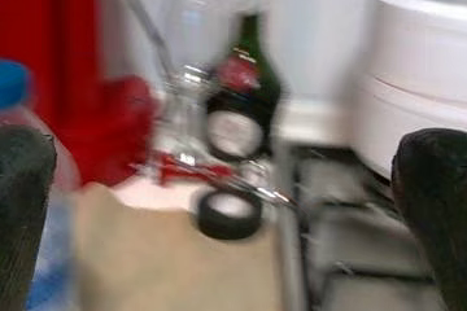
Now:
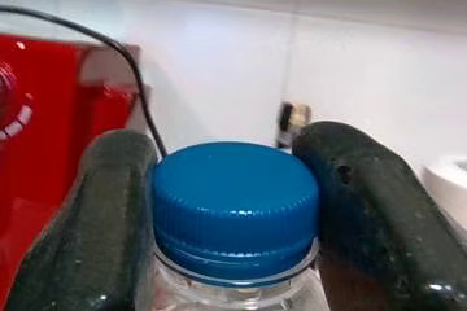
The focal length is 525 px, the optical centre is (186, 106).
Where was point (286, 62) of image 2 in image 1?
out of view
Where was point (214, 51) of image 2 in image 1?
out of view
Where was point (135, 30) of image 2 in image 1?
out of view
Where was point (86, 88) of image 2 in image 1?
out of view
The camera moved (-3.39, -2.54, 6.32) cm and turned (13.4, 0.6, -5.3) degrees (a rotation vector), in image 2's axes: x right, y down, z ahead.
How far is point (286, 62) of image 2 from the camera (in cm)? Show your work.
Same point in image 1: out of view, so can't triangulate
Depth ~ 60.5 cm
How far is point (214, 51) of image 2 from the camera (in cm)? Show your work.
Same point in image 1: out of view, so can't triangulate
Depth ~ 61.4 cm
